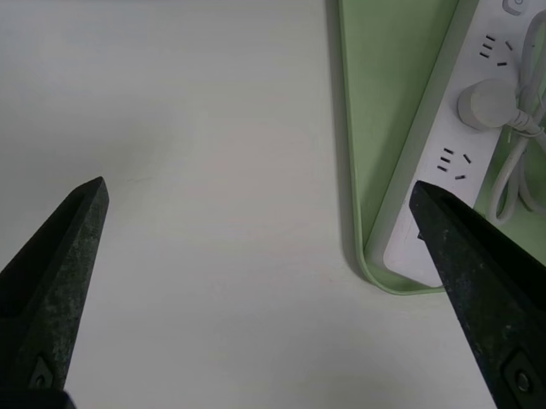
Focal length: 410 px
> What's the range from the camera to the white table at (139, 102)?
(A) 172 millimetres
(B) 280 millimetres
(B) 280 millimetres
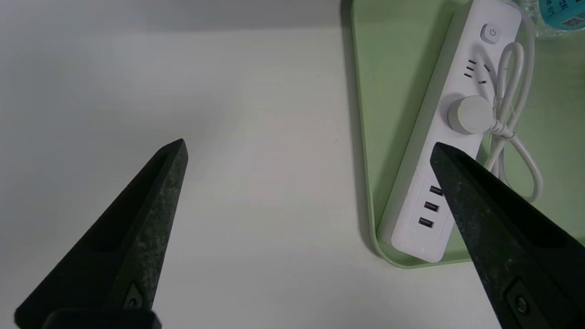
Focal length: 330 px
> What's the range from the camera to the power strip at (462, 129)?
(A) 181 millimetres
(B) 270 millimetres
(B) 270 millimetres
